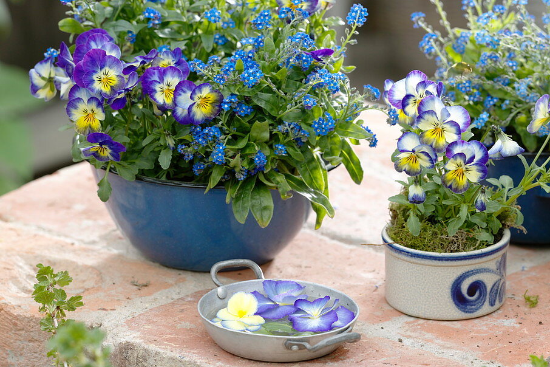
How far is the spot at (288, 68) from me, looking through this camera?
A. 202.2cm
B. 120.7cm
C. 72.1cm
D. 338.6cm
B
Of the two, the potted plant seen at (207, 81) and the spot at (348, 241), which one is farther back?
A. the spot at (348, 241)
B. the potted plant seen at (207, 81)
A
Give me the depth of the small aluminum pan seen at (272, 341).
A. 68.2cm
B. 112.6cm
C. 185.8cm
B
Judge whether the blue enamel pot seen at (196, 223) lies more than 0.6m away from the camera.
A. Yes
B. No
A
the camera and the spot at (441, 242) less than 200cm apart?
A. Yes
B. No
A
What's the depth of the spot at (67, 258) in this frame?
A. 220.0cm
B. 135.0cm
B
